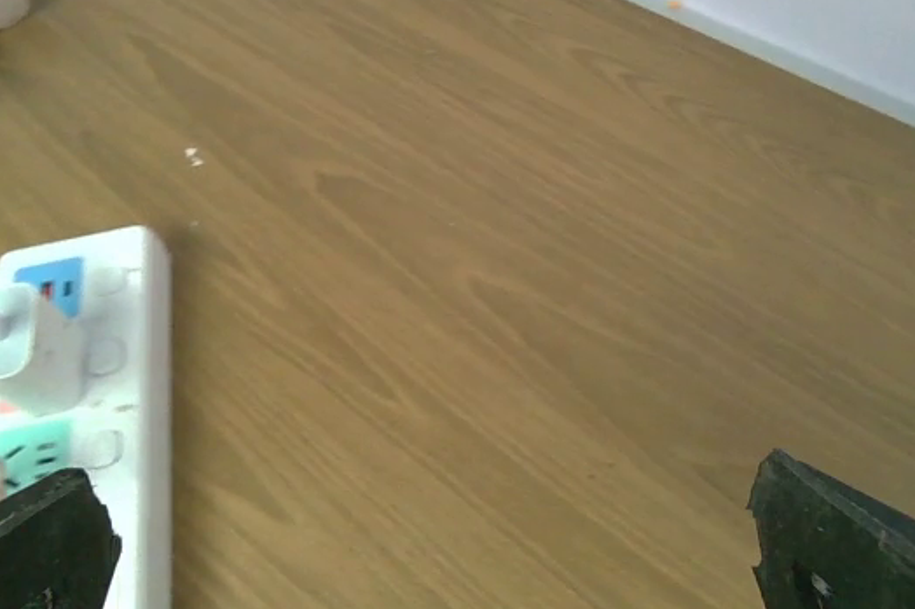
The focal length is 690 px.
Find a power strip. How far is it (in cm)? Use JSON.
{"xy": [105, 280], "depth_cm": 32.6}
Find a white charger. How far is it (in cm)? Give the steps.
Location: (20, 346)
Opposite edges: (21, 283), (21, 409)
Size in the image = 409 - 283 = 126 px
Actual size ≈ 5.2 cm
Depth = focal length * actual size / size in the image = 690 * 5.2 / 126 = 28.5 cm
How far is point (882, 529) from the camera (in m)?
0.07
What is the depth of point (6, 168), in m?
0.41
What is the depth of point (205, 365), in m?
0.33
